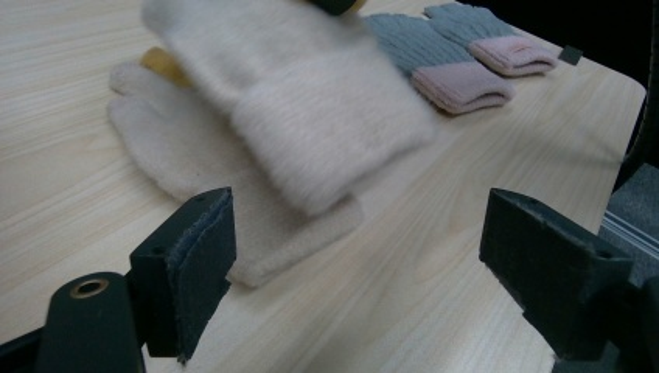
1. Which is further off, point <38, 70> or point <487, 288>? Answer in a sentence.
Point <38, 70> lies farther out.
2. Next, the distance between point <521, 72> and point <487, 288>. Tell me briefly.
Estimated: 9.7 inches.
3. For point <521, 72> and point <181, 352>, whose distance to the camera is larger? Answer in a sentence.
Point <521, 72> is the farther one.
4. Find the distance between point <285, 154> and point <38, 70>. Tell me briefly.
~8.6 inches
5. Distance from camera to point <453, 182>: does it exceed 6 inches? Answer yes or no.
Yes
